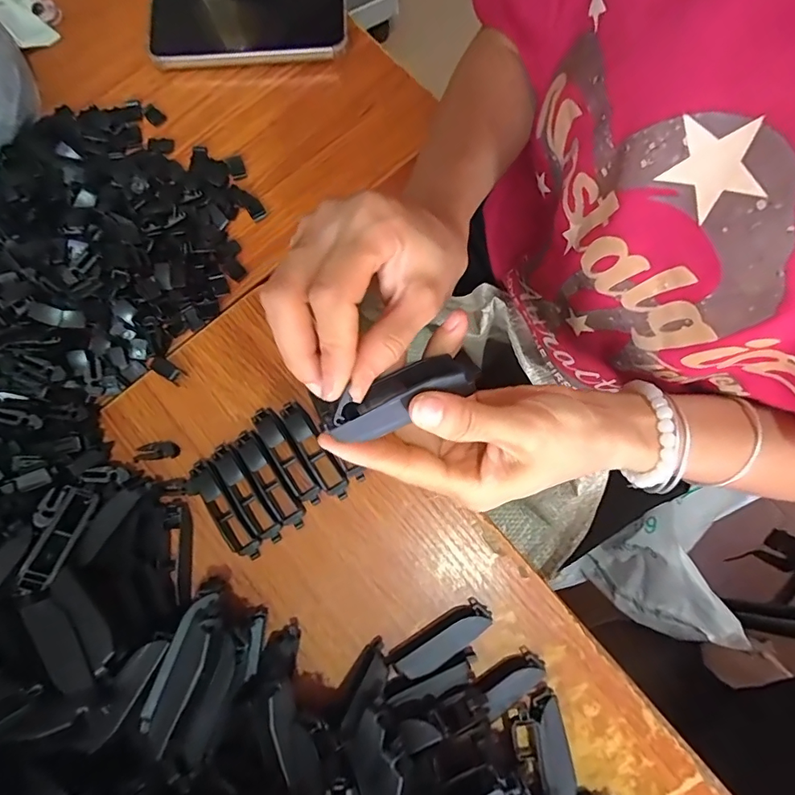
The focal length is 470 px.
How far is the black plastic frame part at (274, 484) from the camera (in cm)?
33.1
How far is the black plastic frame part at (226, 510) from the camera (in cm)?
32.9
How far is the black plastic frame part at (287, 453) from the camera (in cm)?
33.5
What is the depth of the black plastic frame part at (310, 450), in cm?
33.7
